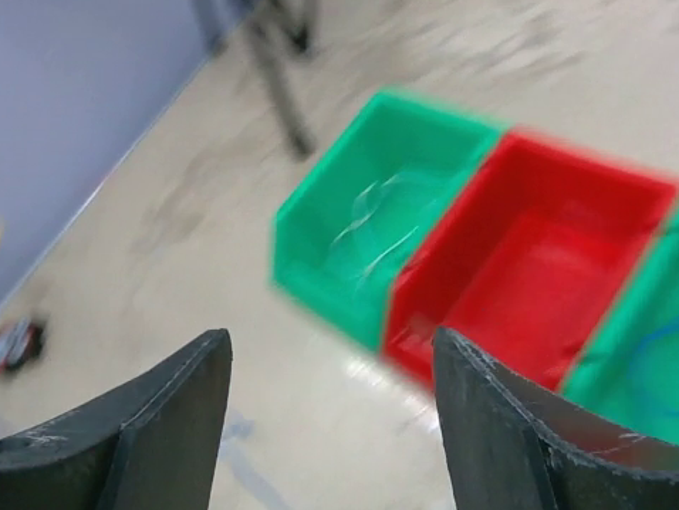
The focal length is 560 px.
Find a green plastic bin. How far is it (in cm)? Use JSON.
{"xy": [374, 195], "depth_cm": 49.2}
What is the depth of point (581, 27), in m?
0.514
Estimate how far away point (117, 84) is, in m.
0.712
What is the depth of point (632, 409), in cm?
34.6
